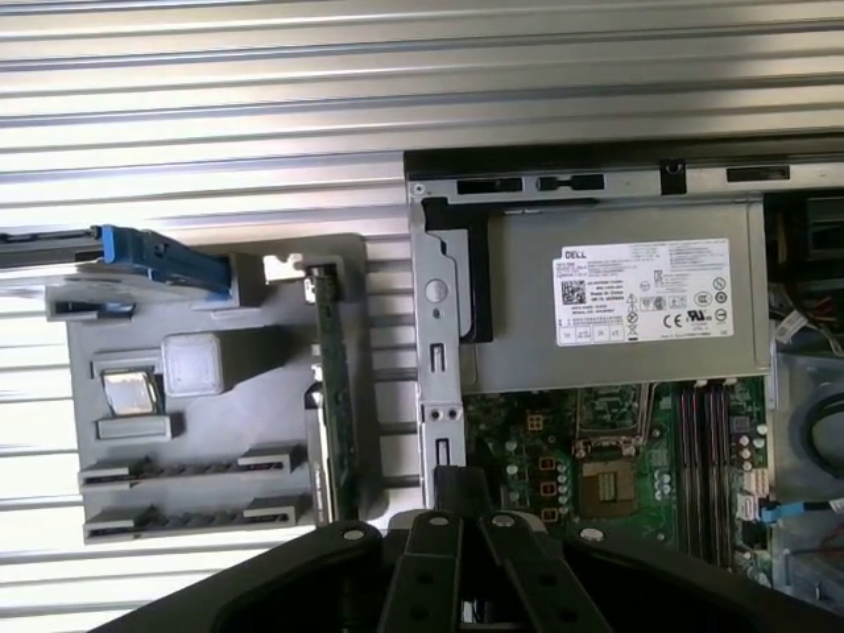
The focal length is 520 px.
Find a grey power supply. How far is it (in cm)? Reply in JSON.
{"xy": [620, 303], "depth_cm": 22.4}
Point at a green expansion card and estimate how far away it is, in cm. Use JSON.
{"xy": [331, 383], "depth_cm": 31.2}
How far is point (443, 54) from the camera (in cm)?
37.4
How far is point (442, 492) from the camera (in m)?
0.142
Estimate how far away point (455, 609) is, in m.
0.079
